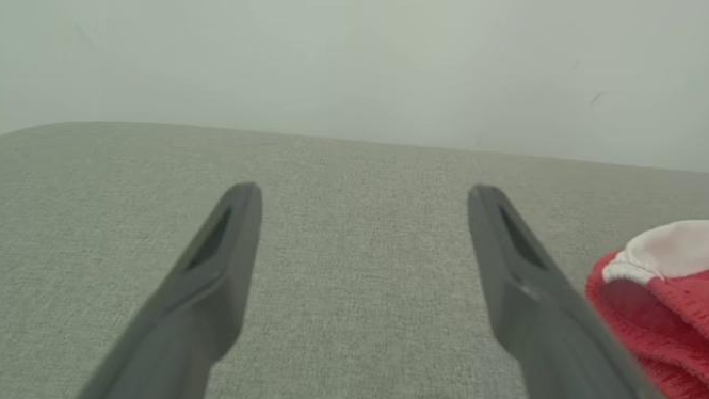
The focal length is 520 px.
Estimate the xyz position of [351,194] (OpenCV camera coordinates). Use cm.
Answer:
(-0.2, -0.3, 33.8)

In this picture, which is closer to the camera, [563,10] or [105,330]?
[105,330]

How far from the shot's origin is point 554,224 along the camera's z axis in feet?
1.049

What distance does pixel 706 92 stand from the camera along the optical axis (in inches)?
21.31

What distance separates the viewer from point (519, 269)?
8.8 centimetres

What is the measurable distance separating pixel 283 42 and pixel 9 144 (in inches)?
10.80

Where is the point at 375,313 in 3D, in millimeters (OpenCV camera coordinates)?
(10, 53, 250)

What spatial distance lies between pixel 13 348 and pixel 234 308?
0.652 feet

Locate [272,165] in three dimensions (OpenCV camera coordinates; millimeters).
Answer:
(-59, -24, 372)

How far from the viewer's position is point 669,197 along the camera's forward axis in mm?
364

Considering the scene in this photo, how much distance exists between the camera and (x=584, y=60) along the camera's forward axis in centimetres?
53.2

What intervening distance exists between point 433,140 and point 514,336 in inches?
20.21

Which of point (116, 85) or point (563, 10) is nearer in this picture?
point (563, 10)

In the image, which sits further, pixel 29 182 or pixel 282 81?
pixel 282 81

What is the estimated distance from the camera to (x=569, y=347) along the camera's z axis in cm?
7.6

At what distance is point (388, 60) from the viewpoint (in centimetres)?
54.5

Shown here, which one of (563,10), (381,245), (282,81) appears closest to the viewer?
(381,245)

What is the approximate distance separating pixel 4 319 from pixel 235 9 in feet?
1.264

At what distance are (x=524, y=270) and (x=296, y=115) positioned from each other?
51.6 cm

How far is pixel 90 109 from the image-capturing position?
1.960 feet

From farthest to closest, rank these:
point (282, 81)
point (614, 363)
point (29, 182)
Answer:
1. point (282, 81)
2. point (29, 182)
3. point (614, 363)

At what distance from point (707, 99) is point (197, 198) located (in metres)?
0.534

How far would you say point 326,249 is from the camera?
11.31 inches
